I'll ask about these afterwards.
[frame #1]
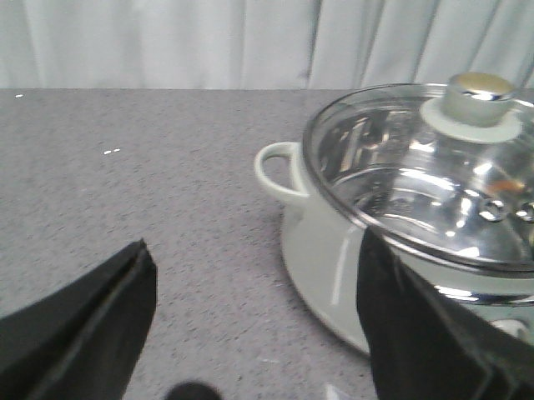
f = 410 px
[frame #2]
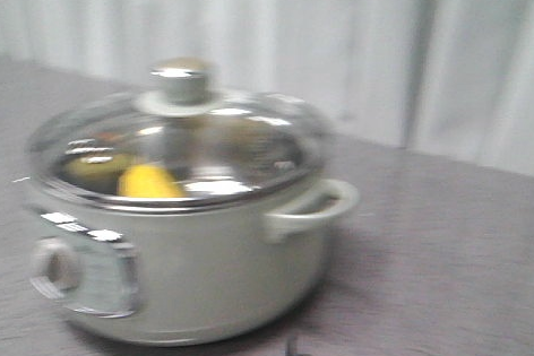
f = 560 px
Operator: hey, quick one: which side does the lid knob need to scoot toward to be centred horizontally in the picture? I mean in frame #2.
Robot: right
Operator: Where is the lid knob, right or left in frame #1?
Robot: right
